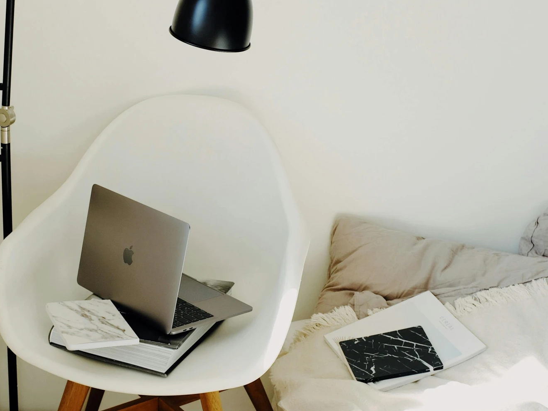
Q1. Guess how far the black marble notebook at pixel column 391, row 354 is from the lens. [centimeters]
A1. That's 193.2 centimeters.

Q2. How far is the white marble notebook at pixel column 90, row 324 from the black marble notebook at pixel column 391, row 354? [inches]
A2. Straight line: 24.2 inches.

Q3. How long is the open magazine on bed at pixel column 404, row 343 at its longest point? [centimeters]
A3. Approximately 28.4 centimeters.

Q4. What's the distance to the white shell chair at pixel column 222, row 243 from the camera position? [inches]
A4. The camera is 82.5 inches from the white shell chair at pixel column 222, row 243.

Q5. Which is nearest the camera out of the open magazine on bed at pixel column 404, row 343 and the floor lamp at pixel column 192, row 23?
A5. That would be the floor lamp.

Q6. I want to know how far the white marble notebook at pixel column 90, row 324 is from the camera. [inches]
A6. It's about 68.0 inches away.

